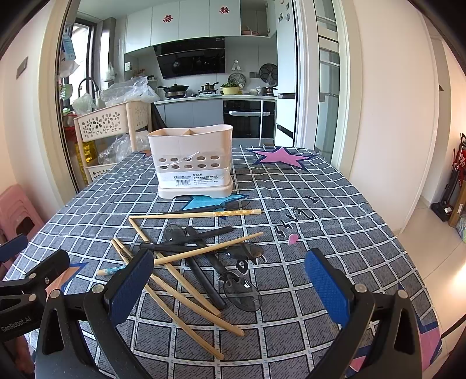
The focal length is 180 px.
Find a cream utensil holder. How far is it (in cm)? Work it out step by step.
Location: (194, 166)
Edge pixels: (153, 162), (232, 160)
Apparent size = √((232 - 153)² + (162 - 160)²) = 79 px
True size ≈ 14.8 cm
Distance = focal length · true size / apparent size = 180 · 14.8 / 79 = 33.7 cm
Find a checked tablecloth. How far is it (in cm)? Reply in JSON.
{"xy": [320, 204], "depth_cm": 32.1}
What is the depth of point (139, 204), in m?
0.33
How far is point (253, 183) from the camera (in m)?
0.40
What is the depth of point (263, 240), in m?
0.25
